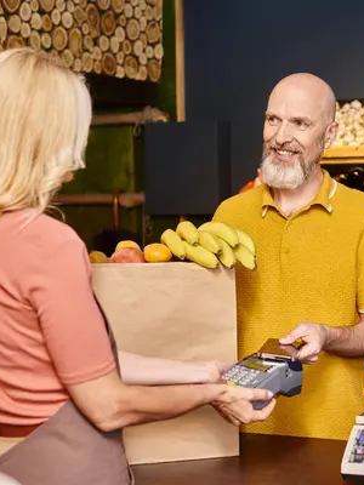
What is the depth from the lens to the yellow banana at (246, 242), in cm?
257.3
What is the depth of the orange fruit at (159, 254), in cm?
243.9
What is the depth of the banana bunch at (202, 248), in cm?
244.5
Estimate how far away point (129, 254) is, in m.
2.439
